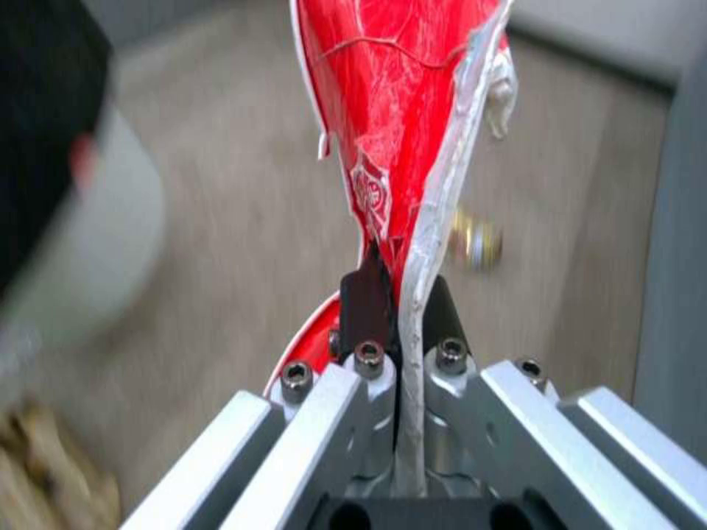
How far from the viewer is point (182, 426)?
1.518 ft

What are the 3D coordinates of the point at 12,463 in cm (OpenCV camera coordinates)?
(-36.8, 15.9, 38.5)

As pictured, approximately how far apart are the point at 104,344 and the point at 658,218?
0.934 m

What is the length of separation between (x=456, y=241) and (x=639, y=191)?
0.510m

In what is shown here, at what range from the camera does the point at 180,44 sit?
993mm

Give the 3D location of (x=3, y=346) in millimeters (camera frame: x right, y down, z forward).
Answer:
(-492, 84, 499)

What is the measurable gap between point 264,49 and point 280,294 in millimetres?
681

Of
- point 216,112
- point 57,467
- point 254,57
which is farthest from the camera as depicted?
point 254,57

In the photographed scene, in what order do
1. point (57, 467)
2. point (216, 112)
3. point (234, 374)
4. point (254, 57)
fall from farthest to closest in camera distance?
point (254, 57) > point (216, 112) > point (234, 374) > point (57, 467)

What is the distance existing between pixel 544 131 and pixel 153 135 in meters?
0.940

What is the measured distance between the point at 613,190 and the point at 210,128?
92.2cm

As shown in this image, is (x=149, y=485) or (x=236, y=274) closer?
(x=149, y=485)

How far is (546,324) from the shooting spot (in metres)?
0.599

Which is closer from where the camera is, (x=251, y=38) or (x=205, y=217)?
(x=205, y=217)

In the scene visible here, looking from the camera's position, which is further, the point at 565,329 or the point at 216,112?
the point at 216,112

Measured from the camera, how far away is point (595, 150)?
0.896 metres

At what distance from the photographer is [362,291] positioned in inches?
4.70

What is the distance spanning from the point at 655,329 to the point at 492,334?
208mm

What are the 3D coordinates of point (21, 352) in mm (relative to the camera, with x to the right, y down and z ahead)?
(-464, 90, 496)

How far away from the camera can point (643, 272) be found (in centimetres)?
68.4

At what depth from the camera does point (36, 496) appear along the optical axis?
1.240ft

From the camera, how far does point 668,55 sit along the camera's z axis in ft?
3.173

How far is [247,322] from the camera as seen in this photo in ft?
1.808
